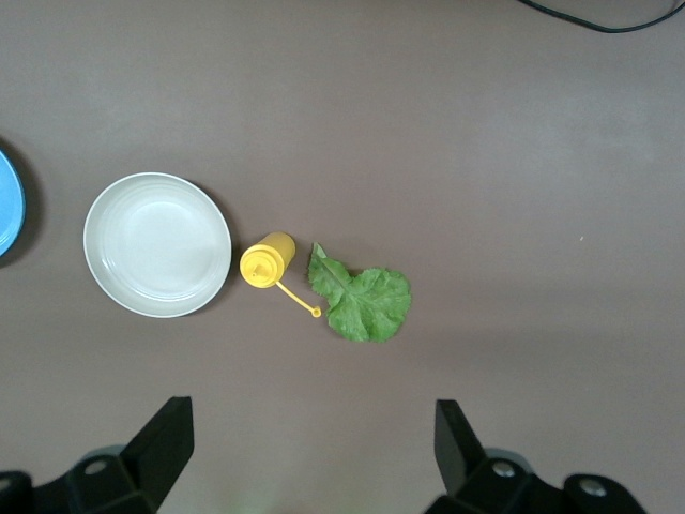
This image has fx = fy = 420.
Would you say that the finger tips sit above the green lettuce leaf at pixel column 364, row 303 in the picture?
No.
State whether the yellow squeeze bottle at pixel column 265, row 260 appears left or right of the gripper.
Confirmed: left.
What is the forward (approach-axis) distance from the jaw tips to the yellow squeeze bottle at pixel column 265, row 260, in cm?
27.3 centimetres in the pointing direction.
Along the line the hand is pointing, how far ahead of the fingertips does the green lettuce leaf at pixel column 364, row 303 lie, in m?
Roughly 0.412 metres.
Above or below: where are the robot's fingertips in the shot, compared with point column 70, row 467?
The robot's fingertips appear above point column 70, row 467 in the shot.
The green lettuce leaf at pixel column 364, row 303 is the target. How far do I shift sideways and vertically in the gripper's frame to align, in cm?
The alignment correction needed for the green lettuce leaf at pixel column 364, row 303 in the gripper frame is 4.2 centimetres to the right and 5.1 centimetres down.
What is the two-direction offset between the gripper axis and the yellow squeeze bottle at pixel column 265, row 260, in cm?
Move the gripper 6.9 centimetres to the left and 2.6 centimetres up.
